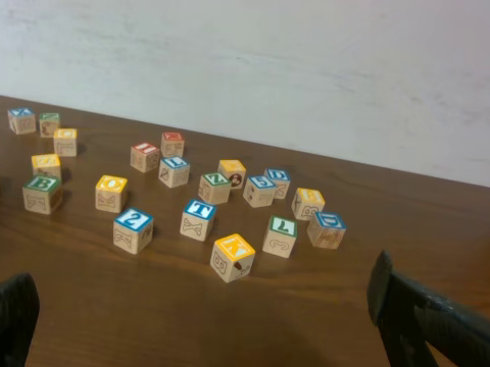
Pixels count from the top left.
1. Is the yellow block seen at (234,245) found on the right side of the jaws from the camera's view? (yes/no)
yes
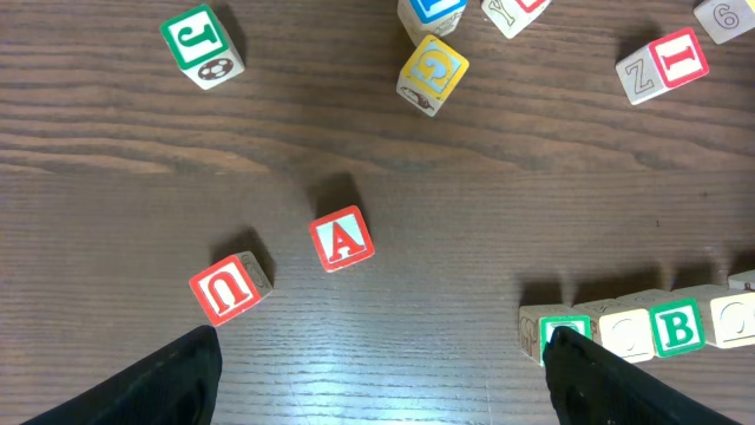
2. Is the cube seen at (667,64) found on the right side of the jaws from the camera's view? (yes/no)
yes
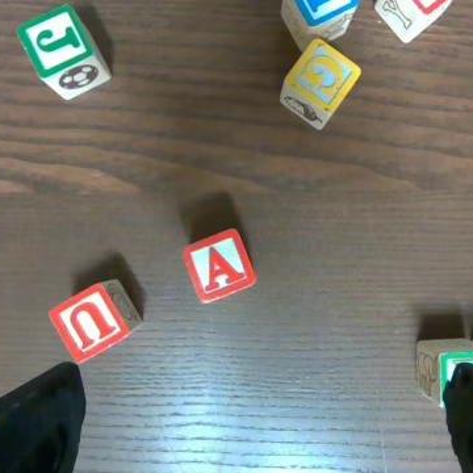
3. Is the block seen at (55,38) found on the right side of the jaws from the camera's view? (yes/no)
no
